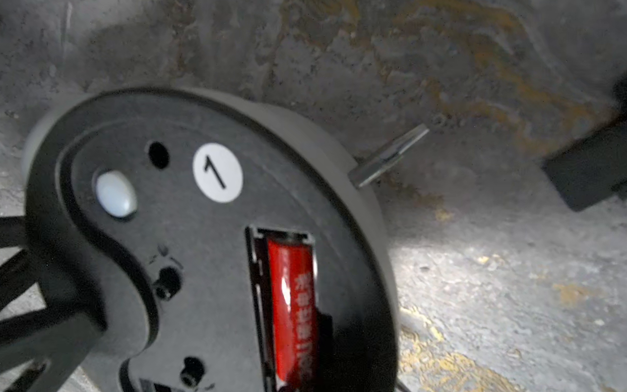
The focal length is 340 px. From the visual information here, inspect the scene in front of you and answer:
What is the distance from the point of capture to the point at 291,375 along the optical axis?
87 mm

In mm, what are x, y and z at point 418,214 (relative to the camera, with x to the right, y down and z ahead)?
(36, 6, 118)

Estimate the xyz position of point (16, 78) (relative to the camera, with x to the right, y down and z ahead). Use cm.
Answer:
(-14.0, -5.1, 15.6)

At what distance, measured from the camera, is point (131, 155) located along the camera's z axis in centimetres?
8.3

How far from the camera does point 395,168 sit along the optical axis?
116mm

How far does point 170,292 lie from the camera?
9.4cm

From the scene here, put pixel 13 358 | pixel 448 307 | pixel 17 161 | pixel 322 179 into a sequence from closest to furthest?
pixel 322 179 < pixel 13 358 < pixel 448 307 < pixel 17 161

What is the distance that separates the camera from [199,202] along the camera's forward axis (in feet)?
0.27

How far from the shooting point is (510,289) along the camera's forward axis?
4.58 inches

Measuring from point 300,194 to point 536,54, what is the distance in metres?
0.08

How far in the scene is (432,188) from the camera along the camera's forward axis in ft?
0.37

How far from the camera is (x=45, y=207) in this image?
9.7 cm

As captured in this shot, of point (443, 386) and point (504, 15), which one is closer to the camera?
point (504, 15)

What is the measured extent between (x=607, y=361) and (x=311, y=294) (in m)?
0.11

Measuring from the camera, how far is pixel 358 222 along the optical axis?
72 mm

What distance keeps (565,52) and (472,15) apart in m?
0.03

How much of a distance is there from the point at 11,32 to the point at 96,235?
11.7 cm

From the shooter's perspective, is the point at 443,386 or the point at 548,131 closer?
the point at 548,131

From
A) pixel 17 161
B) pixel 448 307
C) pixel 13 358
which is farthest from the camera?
pixel 17 161

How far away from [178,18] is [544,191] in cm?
13.3

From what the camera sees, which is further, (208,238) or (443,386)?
(443,386)

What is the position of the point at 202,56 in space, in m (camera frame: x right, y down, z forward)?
(-0.041, -0.047, 0.124)
